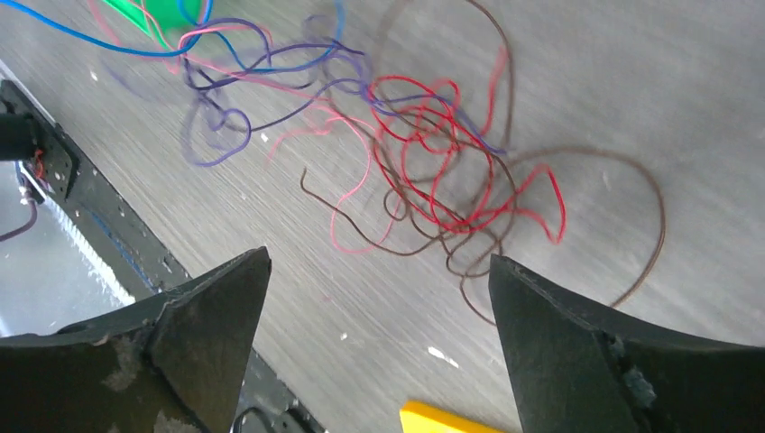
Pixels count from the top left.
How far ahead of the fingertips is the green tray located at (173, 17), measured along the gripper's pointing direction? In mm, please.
261 millimetres
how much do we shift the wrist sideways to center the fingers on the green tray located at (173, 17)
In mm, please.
179 millimetres left
